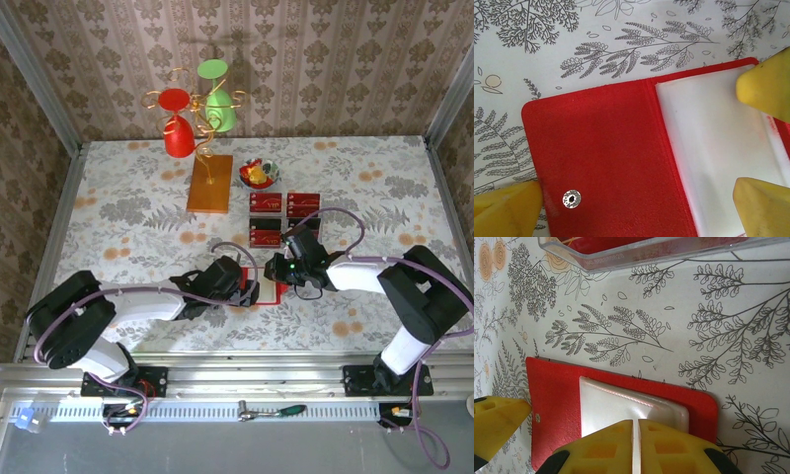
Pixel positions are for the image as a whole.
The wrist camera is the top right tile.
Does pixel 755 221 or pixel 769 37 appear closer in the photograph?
pixel 755 221

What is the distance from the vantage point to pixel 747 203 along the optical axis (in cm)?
8.3

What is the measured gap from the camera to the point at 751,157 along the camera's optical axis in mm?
127

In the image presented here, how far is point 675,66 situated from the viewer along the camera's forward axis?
128mm

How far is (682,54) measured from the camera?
0.131 m

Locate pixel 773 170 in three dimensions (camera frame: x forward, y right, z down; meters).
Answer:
(0.127, 0.093, 0.035)

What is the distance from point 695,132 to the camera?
0.123 metres

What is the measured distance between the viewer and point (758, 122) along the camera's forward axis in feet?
0.429

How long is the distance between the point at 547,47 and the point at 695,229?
137mm

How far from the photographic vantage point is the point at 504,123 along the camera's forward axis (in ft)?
0.330

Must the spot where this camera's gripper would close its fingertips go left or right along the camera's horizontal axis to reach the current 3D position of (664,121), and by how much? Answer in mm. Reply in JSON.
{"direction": "right", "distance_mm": 17}

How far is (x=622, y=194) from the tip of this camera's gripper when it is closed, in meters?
0.015

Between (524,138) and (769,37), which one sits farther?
(769,37)

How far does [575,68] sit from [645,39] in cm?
5.0

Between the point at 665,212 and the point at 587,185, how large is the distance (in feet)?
0.152

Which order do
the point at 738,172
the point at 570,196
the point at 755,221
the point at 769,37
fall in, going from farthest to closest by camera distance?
the point at 769,37 > the point at 738,172 > the point at 570,196 > the point at 755,221

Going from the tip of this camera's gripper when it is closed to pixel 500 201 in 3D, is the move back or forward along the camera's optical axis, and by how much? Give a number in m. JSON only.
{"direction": "back", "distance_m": 0.022}

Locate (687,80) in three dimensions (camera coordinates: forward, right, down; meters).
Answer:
(0.126, 0.035, -0.025)

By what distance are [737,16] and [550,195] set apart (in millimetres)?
178

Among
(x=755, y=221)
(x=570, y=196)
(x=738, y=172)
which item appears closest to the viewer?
(x=755, y=221)

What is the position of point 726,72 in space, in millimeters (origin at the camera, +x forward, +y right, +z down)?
(135, 66, -33)

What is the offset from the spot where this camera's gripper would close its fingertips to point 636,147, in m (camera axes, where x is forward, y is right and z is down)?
(0.017, 0.000, -0.018)

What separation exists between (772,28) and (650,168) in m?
0.150

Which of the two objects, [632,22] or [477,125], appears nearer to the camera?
[477,125]

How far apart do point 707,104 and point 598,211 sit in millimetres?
94

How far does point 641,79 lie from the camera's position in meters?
0.121

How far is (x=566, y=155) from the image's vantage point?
0.337 feet
